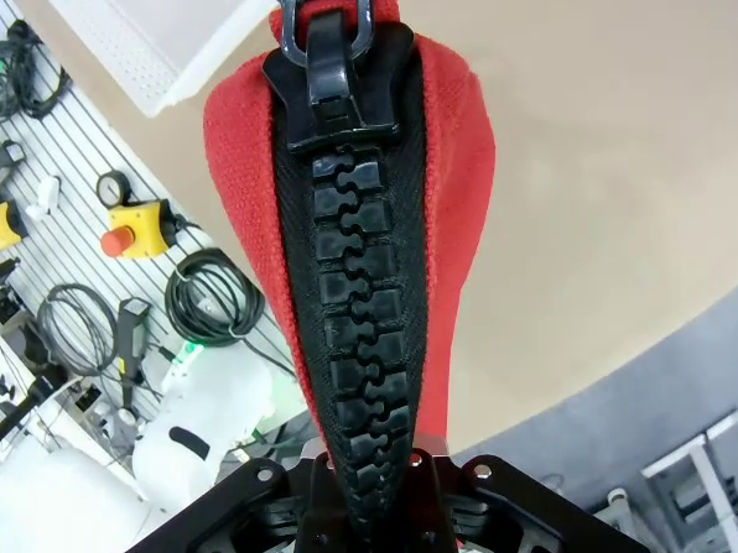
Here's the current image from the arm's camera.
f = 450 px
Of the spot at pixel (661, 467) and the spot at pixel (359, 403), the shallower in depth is the spot at pixel (359, 403).
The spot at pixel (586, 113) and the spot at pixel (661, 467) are one thousand eight hundred twenty-five millimetres apart.
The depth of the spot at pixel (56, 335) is seven hundred sixty-seven millimetres.
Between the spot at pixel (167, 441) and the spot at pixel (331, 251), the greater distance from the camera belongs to the spot at pixel (167, 441).
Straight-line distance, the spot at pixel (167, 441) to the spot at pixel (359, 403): five hundred ten millimetres.
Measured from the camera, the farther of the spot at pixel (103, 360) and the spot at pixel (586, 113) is the spot at pixel (103, 360).
